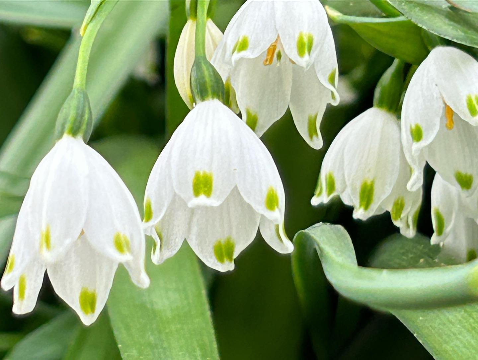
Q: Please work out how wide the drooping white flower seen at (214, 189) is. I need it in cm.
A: 1.6 centimetres
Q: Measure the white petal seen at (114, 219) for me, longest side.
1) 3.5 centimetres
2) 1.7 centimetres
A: 2
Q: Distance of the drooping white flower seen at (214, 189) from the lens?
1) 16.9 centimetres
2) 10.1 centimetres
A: 2
